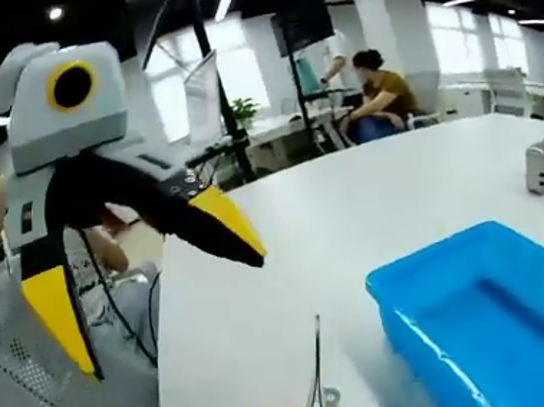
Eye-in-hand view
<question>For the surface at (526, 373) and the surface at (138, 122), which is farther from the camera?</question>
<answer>surface at (138, 122)</answer>
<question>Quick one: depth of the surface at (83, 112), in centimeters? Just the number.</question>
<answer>14</answer>
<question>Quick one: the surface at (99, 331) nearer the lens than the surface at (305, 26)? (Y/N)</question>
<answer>Y</answer>
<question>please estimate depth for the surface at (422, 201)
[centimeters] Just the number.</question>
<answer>37</answer>
